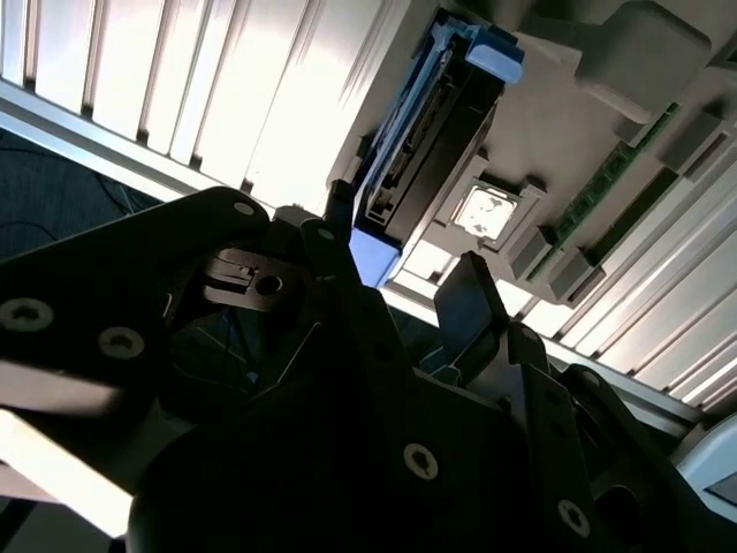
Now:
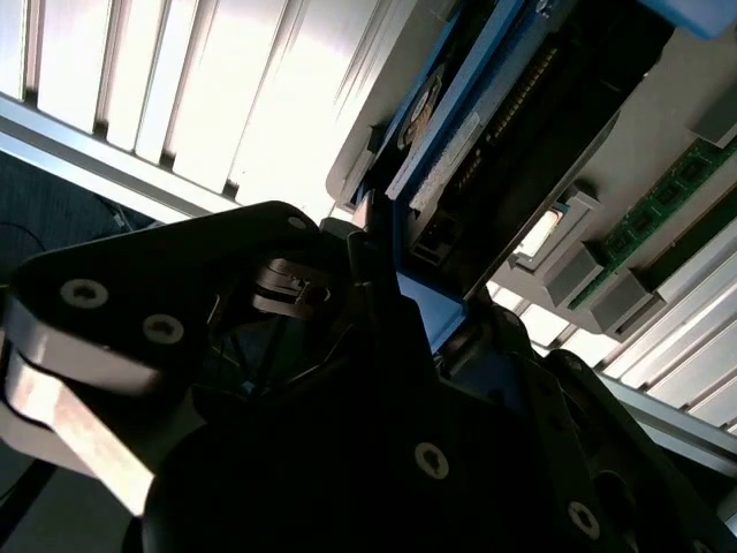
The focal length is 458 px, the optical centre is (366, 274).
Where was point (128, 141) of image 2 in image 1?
[165, 146]
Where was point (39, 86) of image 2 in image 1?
[94, 102]
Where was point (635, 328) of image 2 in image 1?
[583, 296]
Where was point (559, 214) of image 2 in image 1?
[514, 204]
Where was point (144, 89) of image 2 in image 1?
[179, 103]
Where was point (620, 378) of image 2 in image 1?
[575, 347]
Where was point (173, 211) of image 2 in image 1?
hidden
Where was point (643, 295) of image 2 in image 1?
[587, 268]
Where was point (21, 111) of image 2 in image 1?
[79, 122]
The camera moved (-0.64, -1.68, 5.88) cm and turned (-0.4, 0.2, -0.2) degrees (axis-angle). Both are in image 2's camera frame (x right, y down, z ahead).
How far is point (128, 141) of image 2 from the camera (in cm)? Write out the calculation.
In image 1: (165, 146)
Lens distortion: small
Without the rotation = (165, 146) rotated by (0.4, -0.2, 0.2) degrees = (163, 142)
Shift in x = 163 - 128 = 35 px
Pixels from centre = 163 - 366 = -203 px
Depth = (focal length * move right - pixels from centre * move ahead) / shift = (458 * (-0.64) - (-203) * 5.88) / 35 = (-293.12 - (-1193.64)) / 35 = 900.52 / 35 = 25.7 cm
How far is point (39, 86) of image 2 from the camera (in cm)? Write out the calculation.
In image 1: (94, 102)
Lens distortion: small
Without the rotation = (94, 102) rotated by (0.4, -0.2, 0.2) degrees = (92, 97)
Shift in x = 92 - 39 = 53 px
Pixels from centre = 92 - 366 = -274 px
Depth = (focal length * move right - pixels from centre * move ahead) / shift = (458 * (-0.64) - (-274) * 5.88) / 53 = (-293.12 - (-1611.12)) / 53 = 1318 / 53 = 24.9 cm
